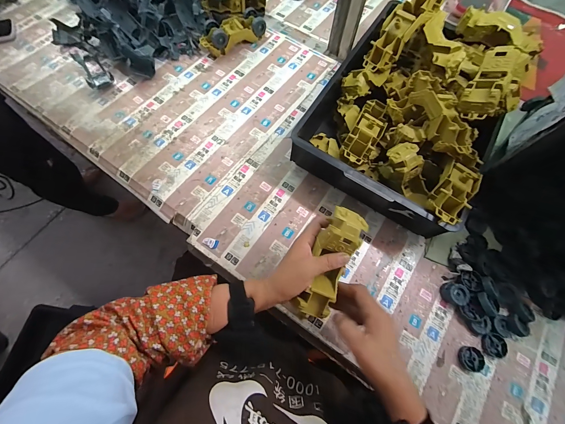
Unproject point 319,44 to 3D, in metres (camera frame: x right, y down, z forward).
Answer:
(0.100, -0.455, 0.690)

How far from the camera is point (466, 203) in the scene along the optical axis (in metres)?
0.415

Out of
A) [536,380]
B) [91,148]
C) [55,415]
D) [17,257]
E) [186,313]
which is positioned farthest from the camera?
[17,257]

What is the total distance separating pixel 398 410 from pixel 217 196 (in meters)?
0.442

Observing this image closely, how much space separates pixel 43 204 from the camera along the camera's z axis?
1248 millimetres

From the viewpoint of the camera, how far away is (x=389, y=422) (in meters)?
0.318

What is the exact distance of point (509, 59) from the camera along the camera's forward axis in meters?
0.445

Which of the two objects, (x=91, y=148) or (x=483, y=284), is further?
(x=91, y=148)

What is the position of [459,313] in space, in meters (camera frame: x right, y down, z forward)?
(0.320, 0.183, 0.462)

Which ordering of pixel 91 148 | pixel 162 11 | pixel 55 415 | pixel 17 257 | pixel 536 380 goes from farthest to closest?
pixel 17 257 → pixel 162 11 → pixel 91 148 → pixel 536 380 → pixel 55 415

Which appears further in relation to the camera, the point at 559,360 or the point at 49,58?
the point at 49,58

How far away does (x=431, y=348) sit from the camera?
1.477 feet

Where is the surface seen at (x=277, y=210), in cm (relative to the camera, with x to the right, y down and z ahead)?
(-1.1, -0.3, 52.7)

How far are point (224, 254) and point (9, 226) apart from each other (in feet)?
4.594

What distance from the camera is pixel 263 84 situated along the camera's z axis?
2.101 ft

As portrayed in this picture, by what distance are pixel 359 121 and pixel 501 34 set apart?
36.9 centimetres

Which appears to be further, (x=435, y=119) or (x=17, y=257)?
(x=17, y=257)

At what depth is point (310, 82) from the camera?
0.644 m

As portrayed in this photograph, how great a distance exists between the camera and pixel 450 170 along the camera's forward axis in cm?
44.1

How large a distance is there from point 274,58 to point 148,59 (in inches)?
12.15

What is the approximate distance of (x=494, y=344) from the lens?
0.444 m

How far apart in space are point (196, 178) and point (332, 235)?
0.326 meters

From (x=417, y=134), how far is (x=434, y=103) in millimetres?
56
